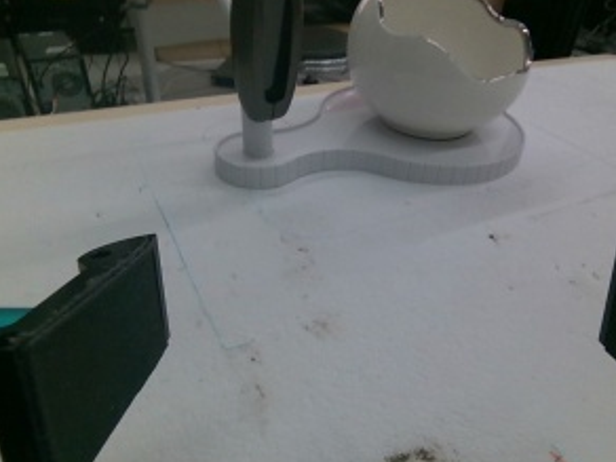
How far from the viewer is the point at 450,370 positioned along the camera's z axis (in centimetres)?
18.5

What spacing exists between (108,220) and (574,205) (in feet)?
0.974

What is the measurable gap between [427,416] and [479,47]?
0.306 meters

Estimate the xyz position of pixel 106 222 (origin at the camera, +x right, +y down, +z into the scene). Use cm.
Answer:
(-10.9, -0.5, 25.5)

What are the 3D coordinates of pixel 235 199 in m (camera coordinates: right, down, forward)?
(-0.044, -0.020, 0.284)

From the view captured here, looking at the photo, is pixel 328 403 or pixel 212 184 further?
pixel 212 184

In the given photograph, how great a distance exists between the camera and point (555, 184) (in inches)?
12.83

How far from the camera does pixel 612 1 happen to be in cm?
303.2

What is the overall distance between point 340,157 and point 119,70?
87.68 inches

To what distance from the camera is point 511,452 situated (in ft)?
0.516

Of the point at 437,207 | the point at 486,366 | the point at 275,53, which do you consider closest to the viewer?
the point at 486,366

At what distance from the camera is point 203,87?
2.124 metres

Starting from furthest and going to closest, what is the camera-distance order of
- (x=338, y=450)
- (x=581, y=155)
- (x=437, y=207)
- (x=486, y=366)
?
(x=581, y=155), (x=437, y=207), (x=486, y=366), (x=338, y=450)

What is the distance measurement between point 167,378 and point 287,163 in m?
0.164

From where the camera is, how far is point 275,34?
0.832ft

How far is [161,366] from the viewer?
18.0cm

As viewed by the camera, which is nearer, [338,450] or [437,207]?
[338,450]

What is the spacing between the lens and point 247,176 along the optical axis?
294 mm

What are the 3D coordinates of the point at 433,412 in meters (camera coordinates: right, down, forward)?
(0.047, 0.068, 0.169)

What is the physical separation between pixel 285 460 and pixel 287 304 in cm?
7.3

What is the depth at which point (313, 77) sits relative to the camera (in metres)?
1.292

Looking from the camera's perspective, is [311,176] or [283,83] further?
[311,176]
